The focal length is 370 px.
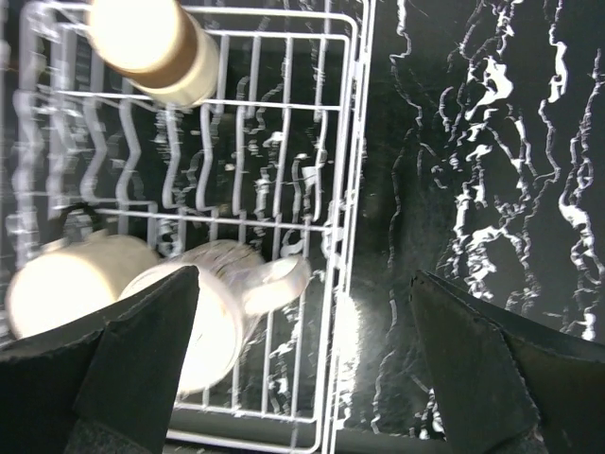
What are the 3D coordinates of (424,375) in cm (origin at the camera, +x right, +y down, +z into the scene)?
(11.6, 14.1, 36.1)

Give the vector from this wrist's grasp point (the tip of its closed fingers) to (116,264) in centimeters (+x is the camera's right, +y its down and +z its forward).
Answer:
(-14.9, 0.7, 14.3)

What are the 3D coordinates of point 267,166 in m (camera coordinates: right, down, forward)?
(-0.037, -0.062, 0.359)

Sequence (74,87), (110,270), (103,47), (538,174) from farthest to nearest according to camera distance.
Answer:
(74,87)
(538,174)
(110,270)
(103,47)

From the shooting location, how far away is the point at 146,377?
102 mm

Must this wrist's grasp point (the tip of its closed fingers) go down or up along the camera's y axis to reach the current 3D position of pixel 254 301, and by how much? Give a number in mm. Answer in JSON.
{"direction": "down", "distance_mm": 28}

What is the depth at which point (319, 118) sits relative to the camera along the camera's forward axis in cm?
35.1

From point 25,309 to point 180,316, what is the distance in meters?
0.223

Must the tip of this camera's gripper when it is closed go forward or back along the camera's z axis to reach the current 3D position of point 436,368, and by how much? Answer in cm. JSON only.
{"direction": "back", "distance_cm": 2.9}

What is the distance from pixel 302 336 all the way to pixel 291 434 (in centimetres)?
10.6

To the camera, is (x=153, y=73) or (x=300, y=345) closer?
(x=153, y=73)

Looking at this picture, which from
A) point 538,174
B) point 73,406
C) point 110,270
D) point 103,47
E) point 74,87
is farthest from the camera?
point 74,87

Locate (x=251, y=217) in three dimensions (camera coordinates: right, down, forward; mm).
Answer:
(-53, -14, 366)

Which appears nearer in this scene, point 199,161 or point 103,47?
point 103,47

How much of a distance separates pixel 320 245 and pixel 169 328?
9.79 inches

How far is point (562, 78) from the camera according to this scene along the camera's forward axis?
326mm

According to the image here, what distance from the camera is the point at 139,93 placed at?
365mm

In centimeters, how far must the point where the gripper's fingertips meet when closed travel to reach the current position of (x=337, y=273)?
21.6

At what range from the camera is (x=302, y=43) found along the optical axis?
1.137 feet

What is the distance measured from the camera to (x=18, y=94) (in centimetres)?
37.8

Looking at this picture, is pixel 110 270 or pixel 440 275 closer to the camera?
pixel 110 270

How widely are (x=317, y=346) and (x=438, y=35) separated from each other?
31.5cm

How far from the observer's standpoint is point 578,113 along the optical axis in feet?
1.075

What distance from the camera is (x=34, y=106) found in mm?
378

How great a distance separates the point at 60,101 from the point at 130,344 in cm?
38.4

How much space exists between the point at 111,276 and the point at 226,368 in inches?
4.64

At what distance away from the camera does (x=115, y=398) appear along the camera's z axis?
0.282 feet
